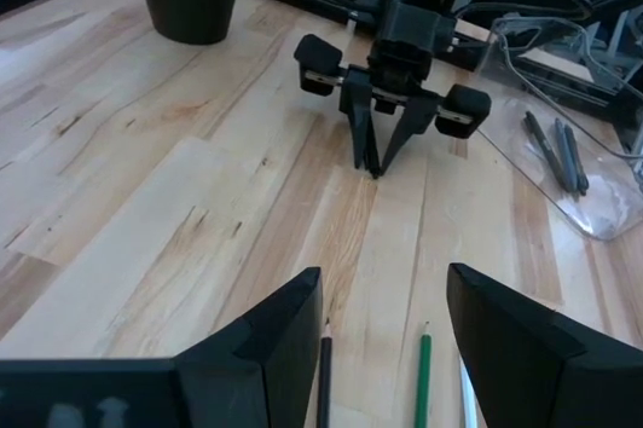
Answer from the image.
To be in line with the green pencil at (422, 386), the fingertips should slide 1.5 in to the right.
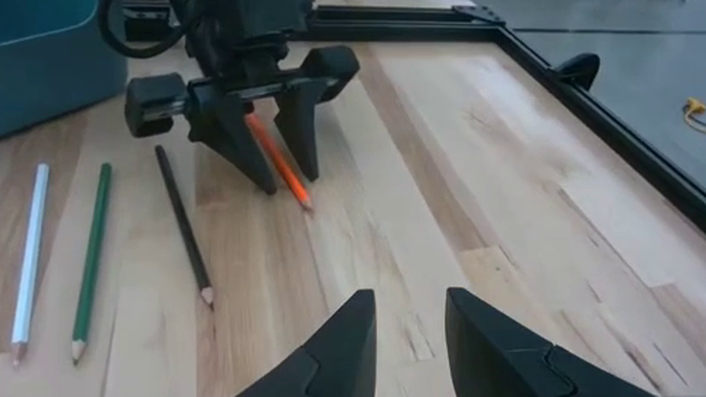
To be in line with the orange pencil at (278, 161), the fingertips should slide 3.4 in to the left.
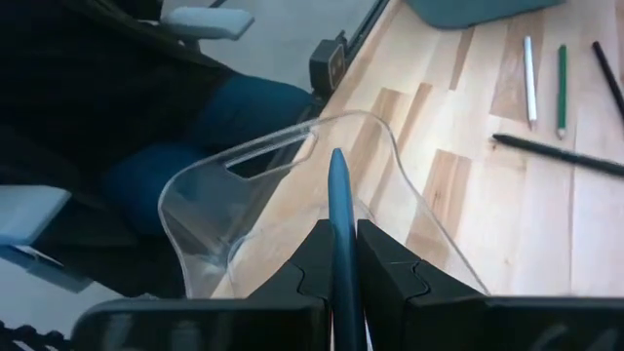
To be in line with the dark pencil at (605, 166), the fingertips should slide 11.1 in to the right.
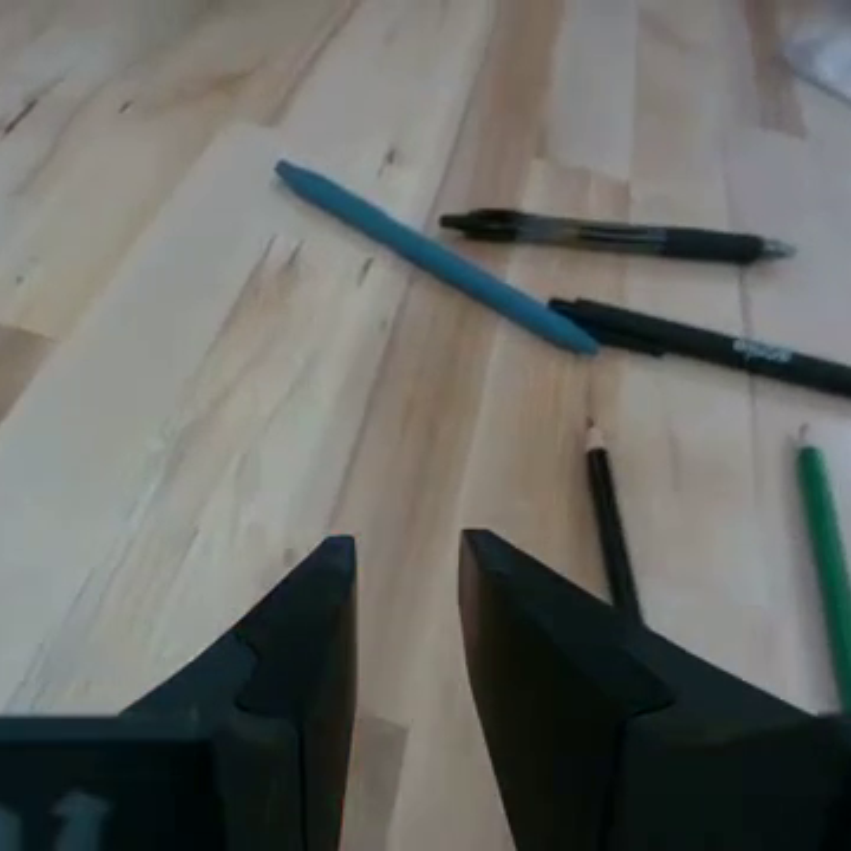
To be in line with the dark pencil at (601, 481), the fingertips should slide 2.6 in to the right.
